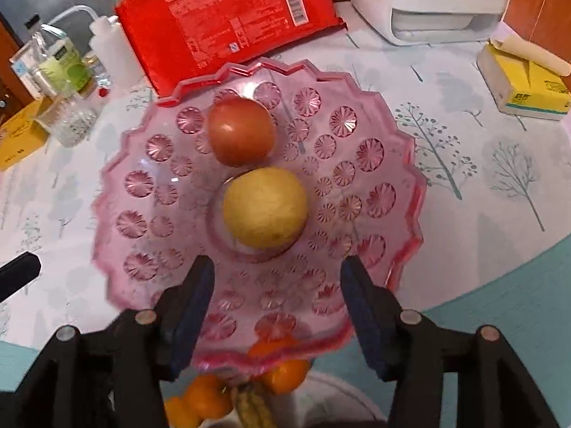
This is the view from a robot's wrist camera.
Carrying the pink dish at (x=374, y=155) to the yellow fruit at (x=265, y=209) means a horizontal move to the left in the frame.
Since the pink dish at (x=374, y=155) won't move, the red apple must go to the right in the image to meet it.
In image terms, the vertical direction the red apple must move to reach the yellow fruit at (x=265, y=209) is down.
